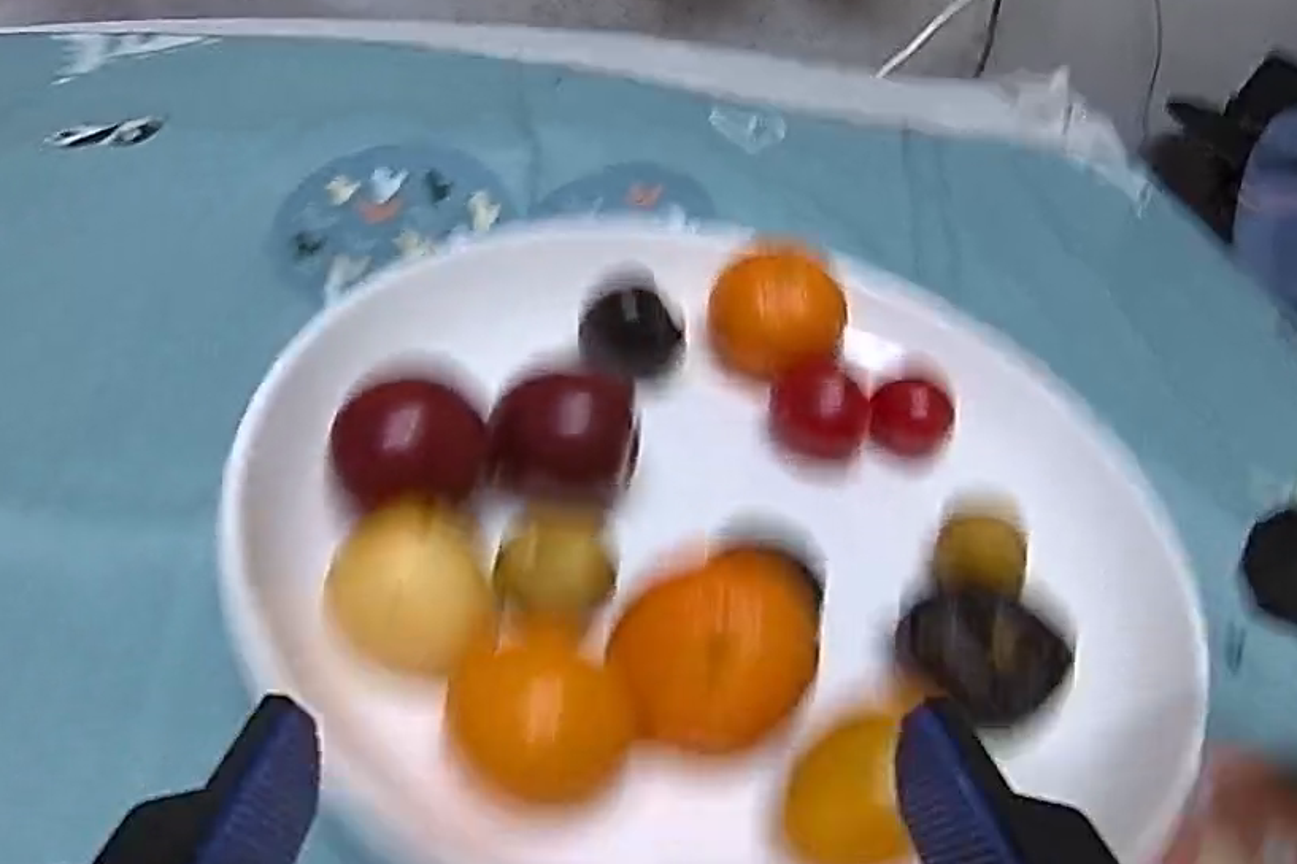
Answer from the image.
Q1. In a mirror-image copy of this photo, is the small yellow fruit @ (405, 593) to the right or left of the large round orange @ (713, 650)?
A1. right

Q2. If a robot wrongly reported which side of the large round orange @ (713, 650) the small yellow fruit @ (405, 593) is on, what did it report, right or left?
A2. right

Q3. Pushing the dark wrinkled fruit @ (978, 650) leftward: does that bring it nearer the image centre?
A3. yes

